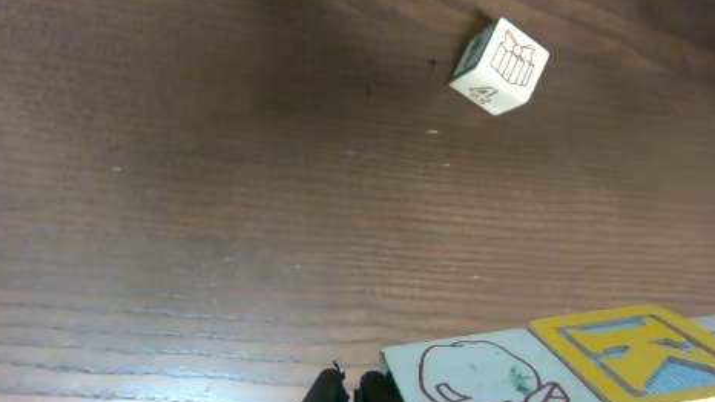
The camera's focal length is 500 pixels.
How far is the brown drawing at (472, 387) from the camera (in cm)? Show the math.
True size ≈ 2.4 cm
Edges: (421, 387), (560, 387)
Apparent size = 560 - 421 = 139 px
Distance = focal length · true size / apparent size = 500 · 2.4 / 139 = 8.6 cm
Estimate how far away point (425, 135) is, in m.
0.245
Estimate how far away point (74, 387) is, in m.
0.197
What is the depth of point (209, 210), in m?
0.215
